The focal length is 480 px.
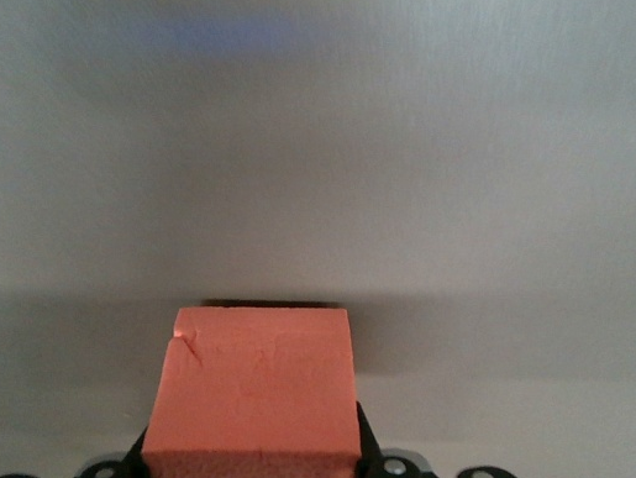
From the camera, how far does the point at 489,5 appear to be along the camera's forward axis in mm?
132

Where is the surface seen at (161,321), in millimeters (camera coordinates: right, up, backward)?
(-59, -31, -175)

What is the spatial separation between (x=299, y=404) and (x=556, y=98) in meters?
0.115

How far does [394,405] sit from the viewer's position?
0.631ft

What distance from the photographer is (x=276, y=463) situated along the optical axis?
122 mm

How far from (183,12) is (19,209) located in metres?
0.086

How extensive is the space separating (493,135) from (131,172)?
0.113 meters

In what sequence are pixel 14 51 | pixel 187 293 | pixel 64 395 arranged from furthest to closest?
pixel 64 395 > pixel 187 293 > pixel 14 51

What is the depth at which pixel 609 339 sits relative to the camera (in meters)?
0.179

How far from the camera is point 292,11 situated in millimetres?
132

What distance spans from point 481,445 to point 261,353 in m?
0.115

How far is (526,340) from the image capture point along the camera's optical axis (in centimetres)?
17.9

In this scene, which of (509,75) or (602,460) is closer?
(509,75)

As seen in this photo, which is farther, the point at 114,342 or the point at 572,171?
the point at 114,342

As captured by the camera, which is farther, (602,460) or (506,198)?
(602,460)

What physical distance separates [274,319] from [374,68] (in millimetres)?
83

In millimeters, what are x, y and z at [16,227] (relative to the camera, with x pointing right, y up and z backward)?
(-104, 4, -158)

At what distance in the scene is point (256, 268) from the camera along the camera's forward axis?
0.166 m

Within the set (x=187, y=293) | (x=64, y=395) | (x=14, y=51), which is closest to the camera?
(x=14, y=51)

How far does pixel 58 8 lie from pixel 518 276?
0.166 m

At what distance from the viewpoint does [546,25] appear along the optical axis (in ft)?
0.442

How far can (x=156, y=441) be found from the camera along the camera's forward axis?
12.1 cm

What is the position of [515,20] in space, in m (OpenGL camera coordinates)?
(0.054, 0.060, -0.134)
